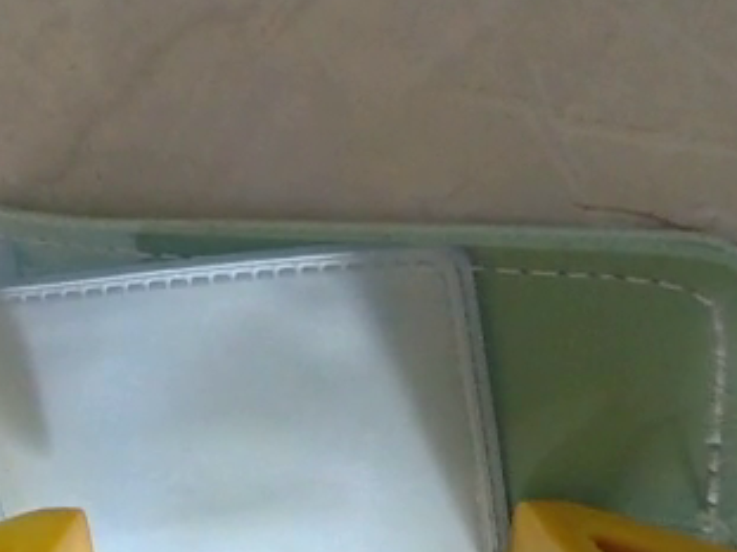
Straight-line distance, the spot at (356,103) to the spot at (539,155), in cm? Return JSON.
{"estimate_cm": 1.7}
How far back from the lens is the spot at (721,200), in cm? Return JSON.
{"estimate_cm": 8.1}
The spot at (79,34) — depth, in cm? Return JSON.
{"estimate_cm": 9.3}
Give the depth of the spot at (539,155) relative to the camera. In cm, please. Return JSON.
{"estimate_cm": 8.4}
